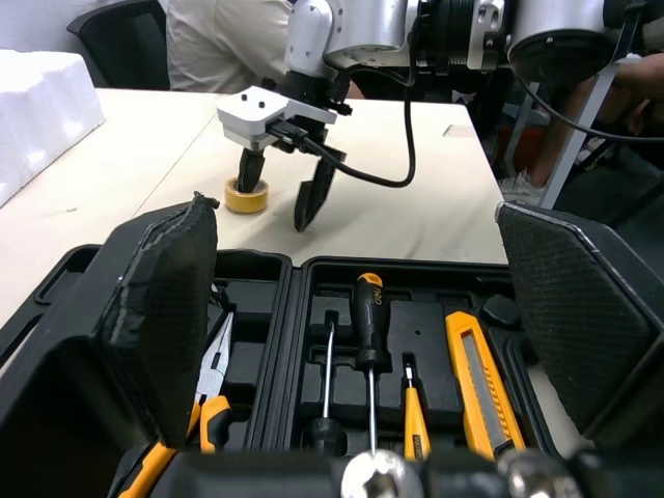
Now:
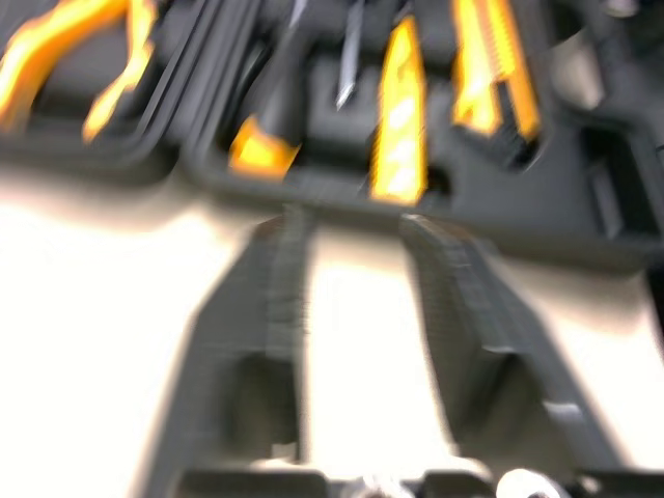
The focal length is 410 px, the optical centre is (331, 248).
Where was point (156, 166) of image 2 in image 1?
out of view
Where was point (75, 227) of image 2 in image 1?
out of view
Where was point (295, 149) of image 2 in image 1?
out of view
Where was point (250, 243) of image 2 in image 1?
moved
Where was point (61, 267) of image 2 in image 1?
out of view
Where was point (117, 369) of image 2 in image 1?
out of view
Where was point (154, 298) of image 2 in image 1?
out of view
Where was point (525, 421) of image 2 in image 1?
on the gripper
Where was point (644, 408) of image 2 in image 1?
out of view
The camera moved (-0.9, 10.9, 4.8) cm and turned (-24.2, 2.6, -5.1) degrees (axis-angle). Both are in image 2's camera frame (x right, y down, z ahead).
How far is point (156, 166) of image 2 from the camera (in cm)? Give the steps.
Same point in image 1: out of view, so can't triangulate
Depth: about 17.2 cm
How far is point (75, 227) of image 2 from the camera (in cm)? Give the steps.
Same point in image 1: out of view, so can't triangulate
Depth: about 17.1 cm
